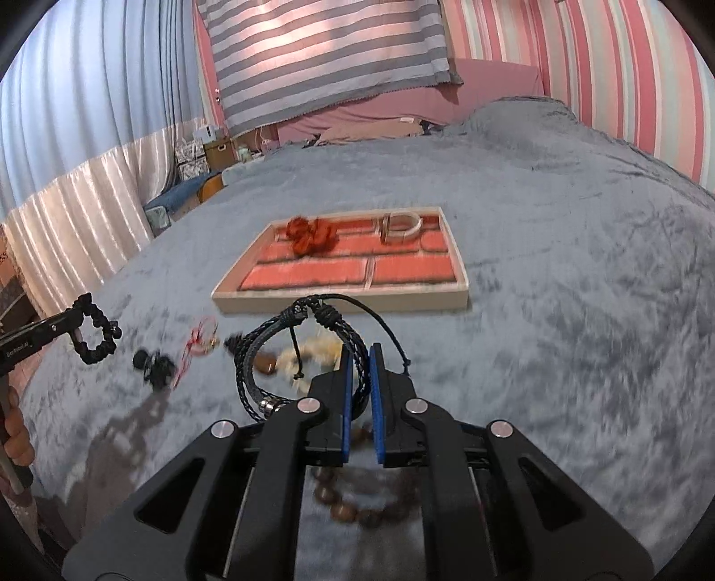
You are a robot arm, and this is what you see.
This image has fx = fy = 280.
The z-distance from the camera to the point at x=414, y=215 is 0.47 m.
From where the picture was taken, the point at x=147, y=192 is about 1.59 m away.
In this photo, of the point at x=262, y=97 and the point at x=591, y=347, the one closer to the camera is the point at x=591, y=347.
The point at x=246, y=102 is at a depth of 1.65 m.
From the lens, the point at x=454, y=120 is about 1.55 m away.
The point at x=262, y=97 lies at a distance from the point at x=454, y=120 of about 1.40 m.
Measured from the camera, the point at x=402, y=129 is 1.51 m away.
